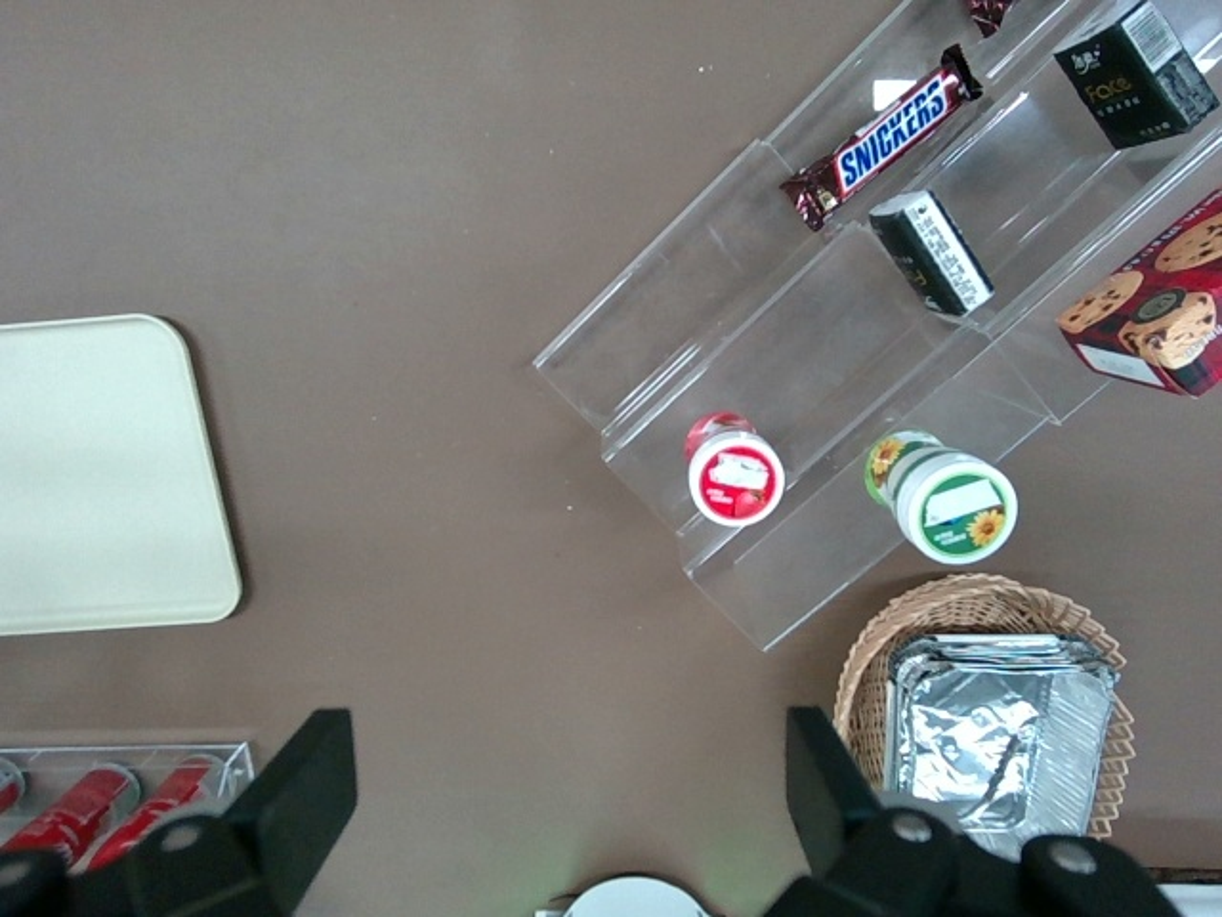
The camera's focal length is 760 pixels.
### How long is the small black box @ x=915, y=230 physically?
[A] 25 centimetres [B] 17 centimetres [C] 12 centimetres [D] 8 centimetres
D

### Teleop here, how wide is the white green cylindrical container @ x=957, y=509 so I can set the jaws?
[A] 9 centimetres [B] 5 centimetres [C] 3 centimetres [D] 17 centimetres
B

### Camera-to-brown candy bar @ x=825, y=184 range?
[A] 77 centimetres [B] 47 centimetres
B

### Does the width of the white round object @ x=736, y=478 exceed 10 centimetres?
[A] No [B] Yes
A

